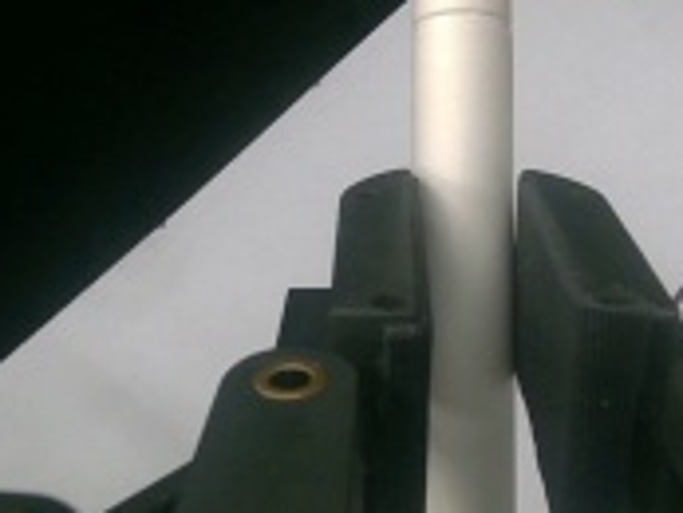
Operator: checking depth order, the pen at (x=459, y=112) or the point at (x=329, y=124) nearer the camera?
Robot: The pen at (x=459, y=112).
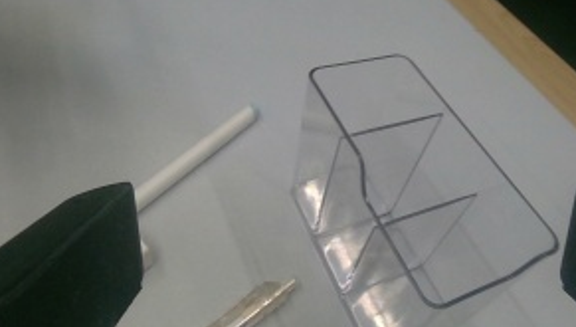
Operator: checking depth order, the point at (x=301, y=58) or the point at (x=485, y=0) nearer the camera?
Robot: The point at (x=301, y=58).
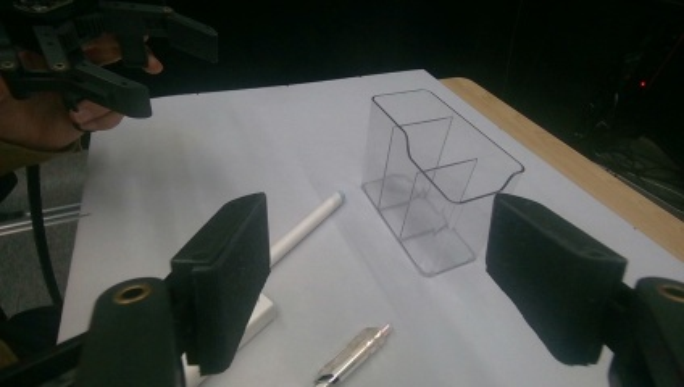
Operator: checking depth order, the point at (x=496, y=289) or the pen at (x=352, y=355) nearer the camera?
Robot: The pen at (x=352, y=355).
